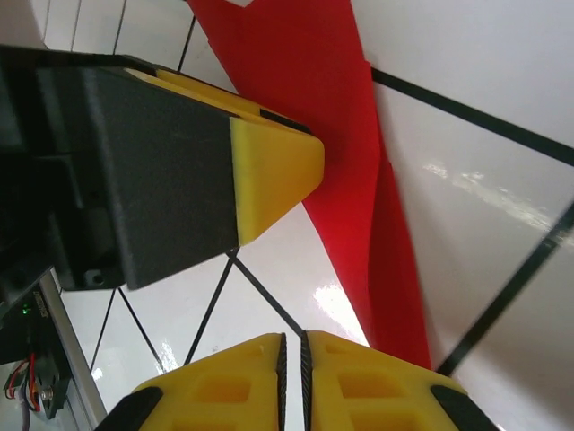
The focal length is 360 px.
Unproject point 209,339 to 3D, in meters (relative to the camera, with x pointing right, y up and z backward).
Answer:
(-0.041, -0.064, -0.189)

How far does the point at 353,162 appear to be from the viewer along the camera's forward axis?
0.127 metres

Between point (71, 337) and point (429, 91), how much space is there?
1.245 ft

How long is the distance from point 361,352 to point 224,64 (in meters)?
0.153

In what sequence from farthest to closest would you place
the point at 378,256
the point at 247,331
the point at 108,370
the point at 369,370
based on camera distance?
the point at 108,370 > the point at 247,331 > the point at 378,256 > the point at 369,370

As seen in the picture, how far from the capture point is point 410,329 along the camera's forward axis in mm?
114

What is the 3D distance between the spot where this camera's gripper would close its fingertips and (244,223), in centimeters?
3.6

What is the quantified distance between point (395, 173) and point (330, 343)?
2.51 inches

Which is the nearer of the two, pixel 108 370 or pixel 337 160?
pixel 337 160

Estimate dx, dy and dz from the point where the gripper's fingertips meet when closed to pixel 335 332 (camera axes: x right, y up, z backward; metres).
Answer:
(0.017, -0.009, -0.042)

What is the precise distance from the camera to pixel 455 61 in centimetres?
10.6

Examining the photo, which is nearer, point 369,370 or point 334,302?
point 369,370

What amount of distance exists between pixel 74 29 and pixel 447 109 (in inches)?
14.30

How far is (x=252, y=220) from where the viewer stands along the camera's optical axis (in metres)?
0.098

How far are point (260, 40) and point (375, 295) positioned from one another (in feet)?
0.394

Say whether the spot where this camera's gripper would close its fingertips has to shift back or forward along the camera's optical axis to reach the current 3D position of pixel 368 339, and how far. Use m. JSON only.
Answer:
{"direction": "forward", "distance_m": 0.032}

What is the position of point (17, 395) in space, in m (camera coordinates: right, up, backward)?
(-0.299, -0.196, -0.391)

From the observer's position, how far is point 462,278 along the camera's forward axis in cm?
10.5

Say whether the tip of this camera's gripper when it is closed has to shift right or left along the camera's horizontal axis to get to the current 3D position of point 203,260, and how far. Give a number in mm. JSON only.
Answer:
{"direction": "left", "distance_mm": 25}

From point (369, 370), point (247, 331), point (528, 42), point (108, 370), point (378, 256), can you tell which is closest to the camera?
point (369, 370)

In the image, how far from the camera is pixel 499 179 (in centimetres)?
9.9

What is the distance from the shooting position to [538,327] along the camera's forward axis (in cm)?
9.3

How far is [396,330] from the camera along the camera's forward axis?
117 mm

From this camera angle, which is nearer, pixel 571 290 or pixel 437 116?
pixel 571 290

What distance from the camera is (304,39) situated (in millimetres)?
142

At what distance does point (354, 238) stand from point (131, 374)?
21.3 cm

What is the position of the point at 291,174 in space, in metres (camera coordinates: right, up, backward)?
(0.001, 0.013, -0.106)
